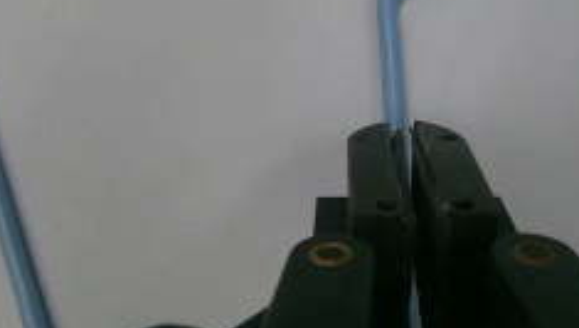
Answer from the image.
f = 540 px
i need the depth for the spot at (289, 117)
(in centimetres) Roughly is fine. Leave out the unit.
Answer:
12
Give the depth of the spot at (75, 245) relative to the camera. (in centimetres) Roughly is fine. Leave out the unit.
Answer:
12
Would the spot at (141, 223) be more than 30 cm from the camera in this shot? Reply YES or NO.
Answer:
NO.
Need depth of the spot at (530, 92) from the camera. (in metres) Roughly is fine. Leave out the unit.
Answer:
0.11
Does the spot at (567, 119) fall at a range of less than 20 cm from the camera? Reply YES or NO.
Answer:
YES.
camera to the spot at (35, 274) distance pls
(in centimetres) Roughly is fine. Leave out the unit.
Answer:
12
